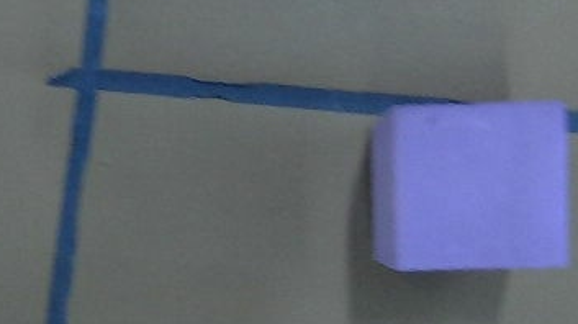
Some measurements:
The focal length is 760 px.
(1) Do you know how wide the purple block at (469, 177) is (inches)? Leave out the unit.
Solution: 2.7
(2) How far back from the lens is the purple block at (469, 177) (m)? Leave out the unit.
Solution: 0.271
